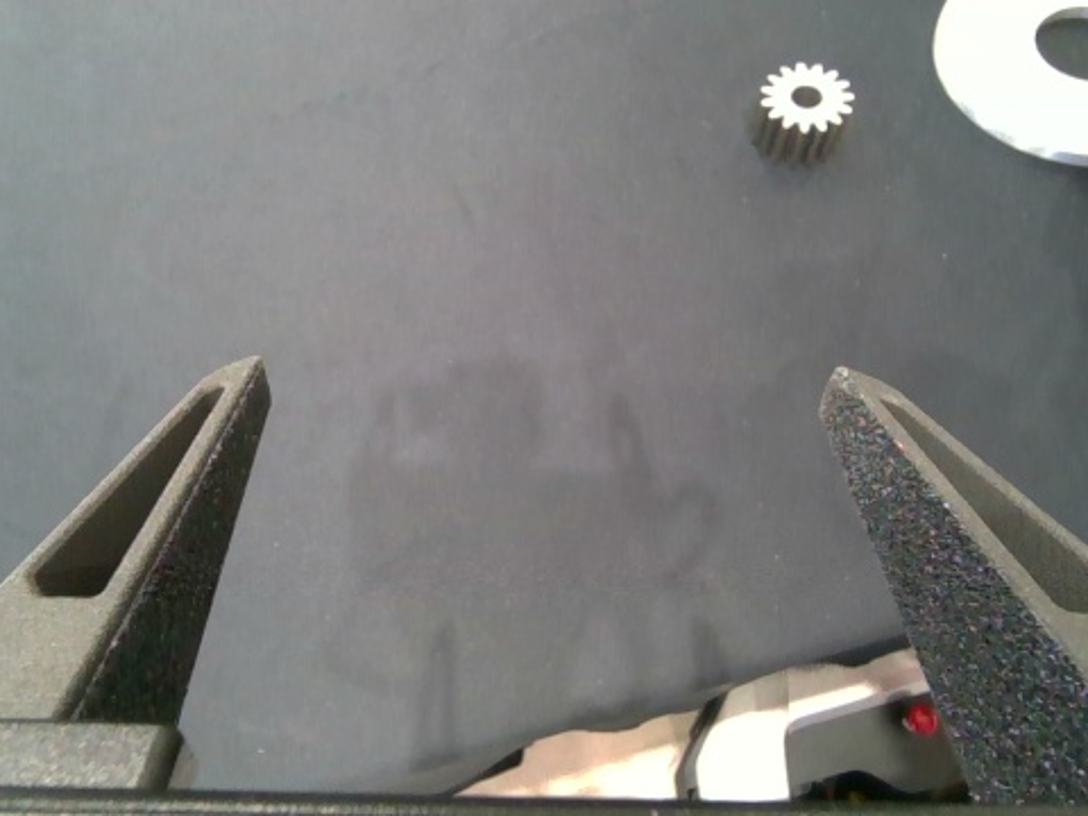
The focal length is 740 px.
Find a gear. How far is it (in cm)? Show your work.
Position in the image: (805, 109)
Endpoints: (795, 161), (813, 65)
Size in pixels = sqrt((813 - 795)^2 + (161 - 65)^2) = 98 px
Actual size: about 4.6 cm
Distance = focal length * actual size / size in pixels = 740 * 4.6 / 98 = 34.7 cm
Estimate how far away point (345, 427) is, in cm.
34.0
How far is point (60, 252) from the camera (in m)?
0.39
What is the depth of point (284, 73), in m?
0.42
